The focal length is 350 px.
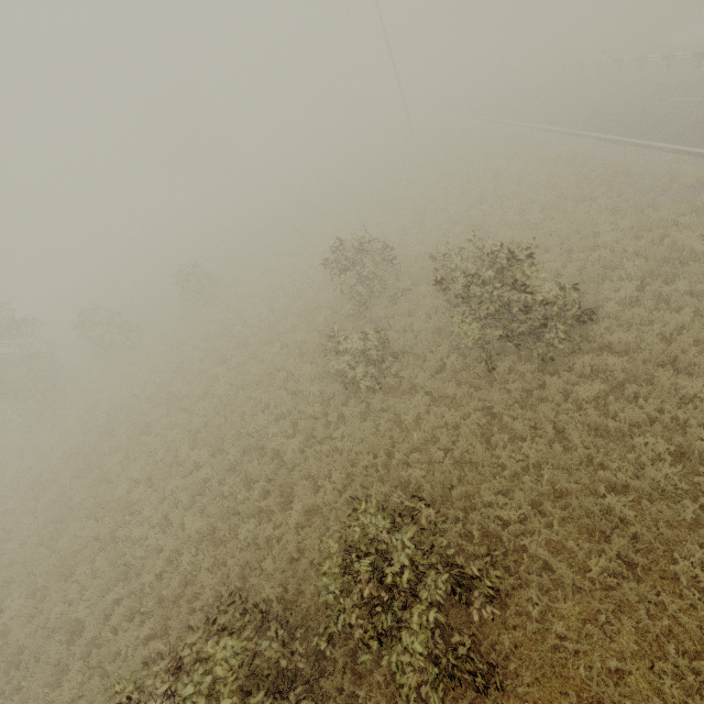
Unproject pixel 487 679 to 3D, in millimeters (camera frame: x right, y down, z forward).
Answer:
(2207, 5317, 5719)

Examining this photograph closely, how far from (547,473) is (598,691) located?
137 inches

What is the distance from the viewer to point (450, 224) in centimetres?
1773

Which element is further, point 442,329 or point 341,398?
point 442,329

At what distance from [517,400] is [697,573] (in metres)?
4.56

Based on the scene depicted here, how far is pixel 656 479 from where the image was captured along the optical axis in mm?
6566

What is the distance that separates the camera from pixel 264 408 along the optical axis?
13.2 metres

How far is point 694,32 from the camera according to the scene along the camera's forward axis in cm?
2564

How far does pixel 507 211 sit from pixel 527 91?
69.2ft

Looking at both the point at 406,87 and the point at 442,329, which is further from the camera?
the point at 406,87

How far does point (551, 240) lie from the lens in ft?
43.3

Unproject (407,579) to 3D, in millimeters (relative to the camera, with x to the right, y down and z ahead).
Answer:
(878, 3590, 5562)

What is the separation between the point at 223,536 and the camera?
31.9ft

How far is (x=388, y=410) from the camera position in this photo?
34.5 ft

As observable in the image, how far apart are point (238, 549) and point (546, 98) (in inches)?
1333

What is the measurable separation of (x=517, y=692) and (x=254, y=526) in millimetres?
6366

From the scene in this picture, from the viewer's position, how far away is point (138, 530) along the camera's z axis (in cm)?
1053

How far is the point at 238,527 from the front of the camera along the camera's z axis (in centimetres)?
992

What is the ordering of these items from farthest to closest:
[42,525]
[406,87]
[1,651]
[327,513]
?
1. [406,87]
2. [42,525]
3. [1,651]
4. [327,513]

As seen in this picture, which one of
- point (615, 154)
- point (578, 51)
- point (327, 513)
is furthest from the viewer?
point (578, 51)

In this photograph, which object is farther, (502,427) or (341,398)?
(341,398)

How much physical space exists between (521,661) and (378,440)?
17.3 feet
